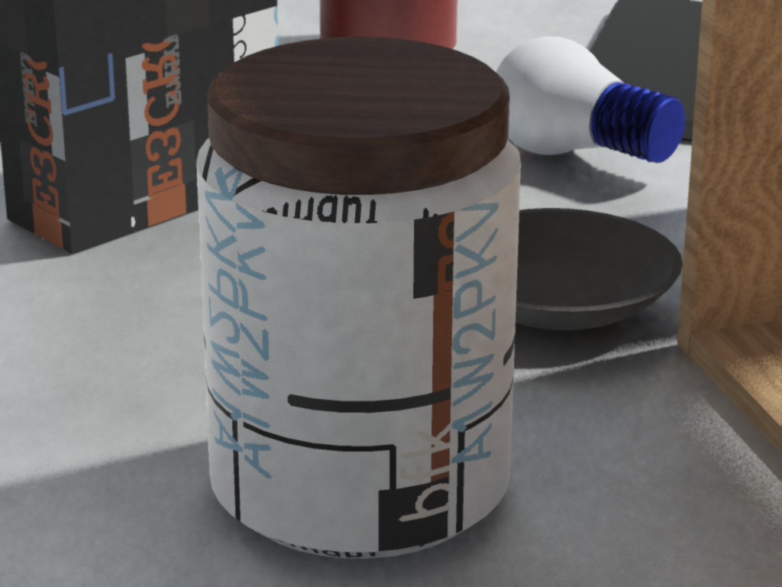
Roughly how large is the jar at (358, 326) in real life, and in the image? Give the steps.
Real size ~ 13.9 cm
Edge pixels: (358, 37), (358, 558)
Size in pixels = 558 - 37 = 521 px
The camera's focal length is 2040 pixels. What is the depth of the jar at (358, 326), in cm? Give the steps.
Depth = focal length * real size / size in pixels = 2040 * 13.9 / 521 = 54.4 cm
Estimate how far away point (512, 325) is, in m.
0.54
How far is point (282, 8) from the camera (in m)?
0.95
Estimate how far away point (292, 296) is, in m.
0.50
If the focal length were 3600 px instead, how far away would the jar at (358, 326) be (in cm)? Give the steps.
Depth = focal length * real size / size in pixels = 3600 * 13.9 / 521 = 96.0 cm
